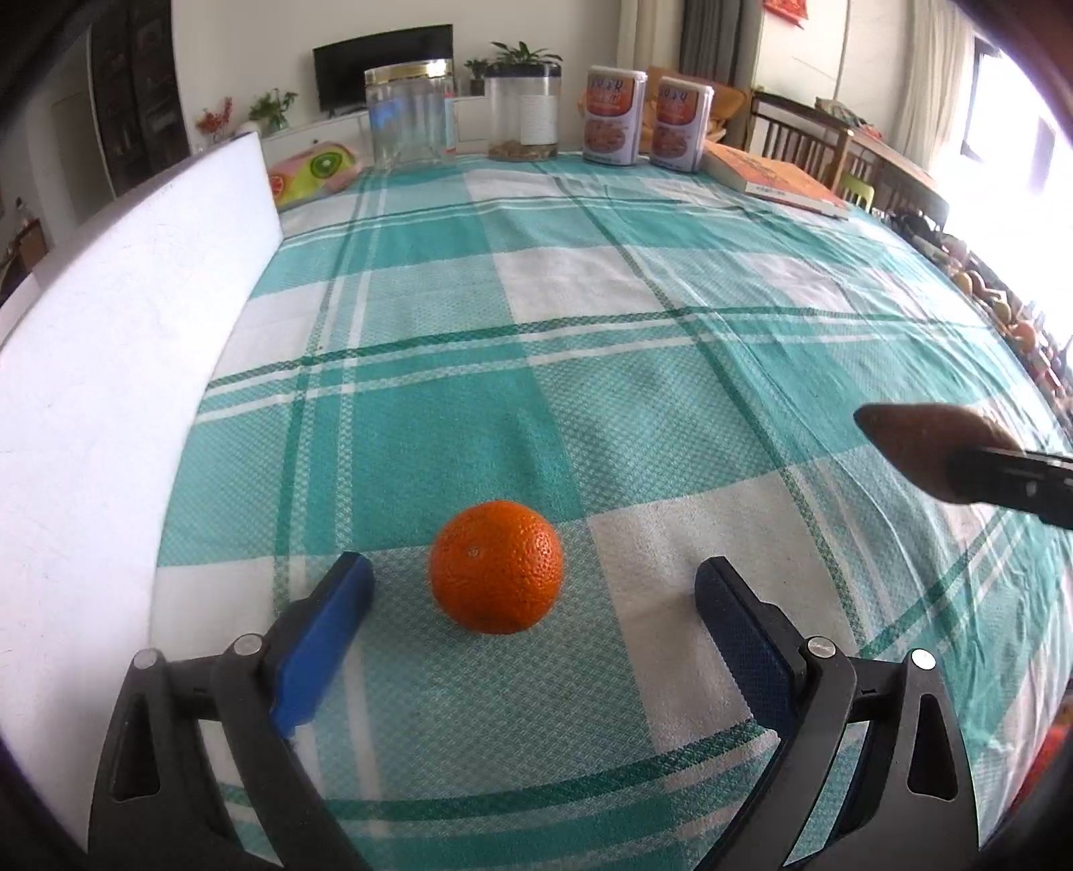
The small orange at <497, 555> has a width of 3.2 centimetres.
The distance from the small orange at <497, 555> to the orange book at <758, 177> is 50.9 centimetres.
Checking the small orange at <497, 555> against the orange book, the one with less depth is the small orange.
